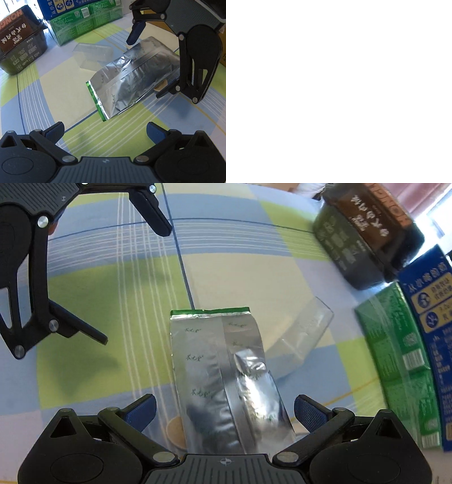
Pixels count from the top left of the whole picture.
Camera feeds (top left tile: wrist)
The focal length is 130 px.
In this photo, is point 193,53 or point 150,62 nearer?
point 193,53

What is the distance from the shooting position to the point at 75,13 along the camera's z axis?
12.04 inches

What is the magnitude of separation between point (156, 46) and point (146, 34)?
15.7 cm

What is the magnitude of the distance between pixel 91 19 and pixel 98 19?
0.090 feet

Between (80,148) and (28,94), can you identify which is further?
(28,94)

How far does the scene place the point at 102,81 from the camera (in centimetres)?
21.7

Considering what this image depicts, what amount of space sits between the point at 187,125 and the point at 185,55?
12.0 centimetres

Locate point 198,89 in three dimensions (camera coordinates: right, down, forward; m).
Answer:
(0.100, -0.002, 0.122)

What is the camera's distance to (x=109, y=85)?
0.210 meters

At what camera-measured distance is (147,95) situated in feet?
0.734

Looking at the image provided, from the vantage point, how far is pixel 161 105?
20.9 centimetres

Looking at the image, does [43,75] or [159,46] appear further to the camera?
[43,75]

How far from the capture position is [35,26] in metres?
0.270

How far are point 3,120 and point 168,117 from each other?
36.0cm

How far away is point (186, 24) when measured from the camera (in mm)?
113

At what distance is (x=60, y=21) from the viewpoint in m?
0.296

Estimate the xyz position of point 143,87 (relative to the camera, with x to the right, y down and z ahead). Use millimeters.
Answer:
(50, -7, 201)
